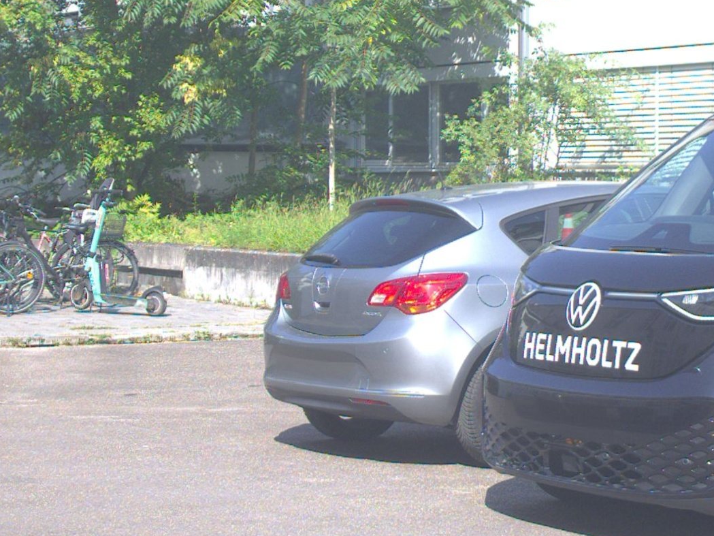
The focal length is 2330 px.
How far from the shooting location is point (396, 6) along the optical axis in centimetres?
2539

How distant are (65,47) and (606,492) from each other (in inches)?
825

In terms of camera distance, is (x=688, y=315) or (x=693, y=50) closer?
(x=688, y=315)

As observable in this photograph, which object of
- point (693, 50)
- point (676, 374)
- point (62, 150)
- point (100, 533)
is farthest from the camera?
point (62, 150)

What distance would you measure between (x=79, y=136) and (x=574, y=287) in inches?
795

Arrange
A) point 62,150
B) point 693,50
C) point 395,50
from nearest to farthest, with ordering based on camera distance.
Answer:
1. point 395,50
2. point 693,50
3. point 62,150

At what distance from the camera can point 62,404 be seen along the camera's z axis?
1607 centimetres

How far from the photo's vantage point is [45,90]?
28.1 metres

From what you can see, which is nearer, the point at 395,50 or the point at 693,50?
the point at 395,50

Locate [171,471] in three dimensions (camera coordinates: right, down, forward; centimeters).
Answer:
(-95, 104, 1201)

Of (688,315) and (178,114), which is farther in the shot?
(178,114)

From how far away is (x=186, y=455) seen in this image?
505 inches

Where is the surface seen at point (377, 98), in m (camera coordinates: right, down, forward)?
(0.27, -2.20, 30.50)

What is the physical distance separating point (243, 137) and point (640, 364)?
2007cm

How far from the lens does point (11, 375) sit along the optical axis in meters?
18.0

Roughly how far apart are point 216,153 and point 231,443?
64.3ft

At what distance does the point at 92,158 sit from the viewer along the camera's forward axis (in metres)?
28.7

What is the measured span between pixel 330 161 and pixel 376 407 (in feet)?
55.8

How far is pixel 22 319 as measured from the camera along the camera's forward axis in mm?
22596

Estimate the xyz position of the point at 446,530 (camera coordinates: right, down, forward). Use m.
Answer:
(0.39, 1.14, 10.18)

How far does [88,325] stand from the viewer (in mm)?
21710

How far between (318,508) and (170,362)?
8.43 meters

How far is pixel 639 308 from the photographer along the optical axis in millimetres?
9627
